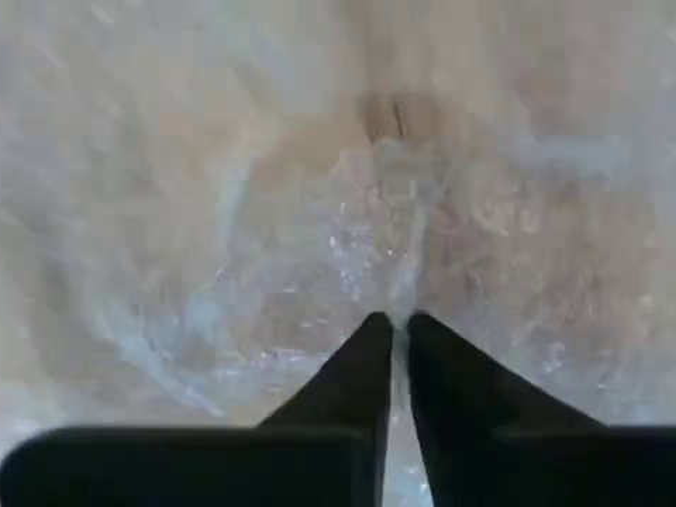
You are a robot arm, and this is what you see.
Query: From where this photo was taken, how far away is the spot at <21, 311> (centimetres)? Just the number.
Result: 11.2
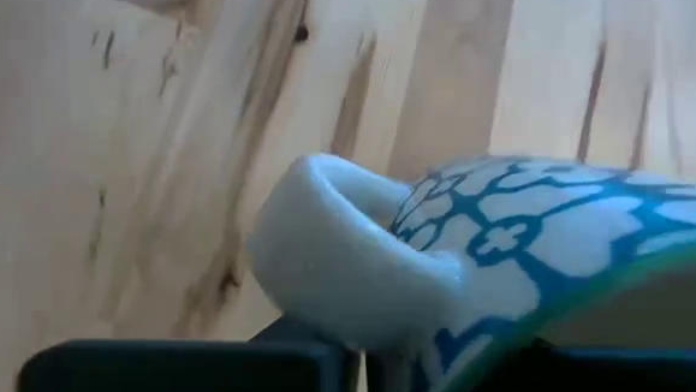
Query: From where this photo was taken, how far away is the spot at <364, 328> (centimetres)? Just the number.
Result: 6.6
